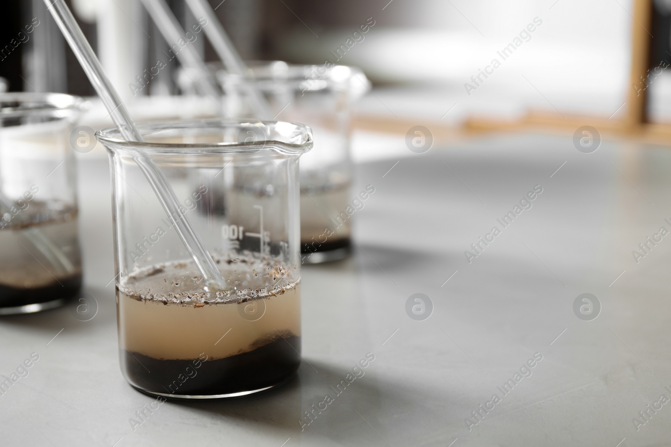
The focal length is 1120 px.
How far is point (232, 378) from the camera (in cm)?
35.4
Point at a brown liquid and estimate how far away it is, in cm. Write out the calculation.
Pixel: (209, 329)
Edges: (119, 333), (299, 325)
Size in the image = √((299 − 119)² + (333 − 325)²) = 180 px
Physical size ≈ 5.7 cm
Distance from the camera = focal length × physical size ÷ size in the image = 1120 × 5.7 ÷ 180 = 35.5 cm
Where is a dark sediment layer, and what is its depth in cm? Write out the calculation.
Pixel: (216, 370)
Edges: (127, 378), (299, 362)
Size in the image = √((299 − 127)² + (378 − 362)²) = 173 px
Physical size ≈ 5.5 cm
Distance from the camera = focal length × physical size ÷ size in the image = 1120 × 5.5 ÷ 173 = 35.6 cm
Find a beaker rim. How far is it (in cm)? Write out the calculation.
Pixel: (258, 128)
Edges: (95, 137), (310, 137)
Size in the image = 310 − 95 = 215 px
Physical size ≈ 7.1 cm
Distance from the camera = focal length × physical size ÷ size in the image = 1120 × 7.1 ÷ 215 = 37.0 cm
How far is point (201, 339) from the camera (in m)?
0.35
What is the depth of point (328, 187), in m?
0.51
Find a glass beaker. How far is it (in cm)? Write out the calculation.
Pixel: (233, 236)
Edges: (204, 397), (214, 120)
Size in the image = √((214 − 204)² + (397 − 120)²) = 277 px
Physical size ≈ 9.0 cm
Distance from the camera = focal length × physical size ÷ size in the image = 1120 × 9.0 ÷ 277 = 36.4 cm
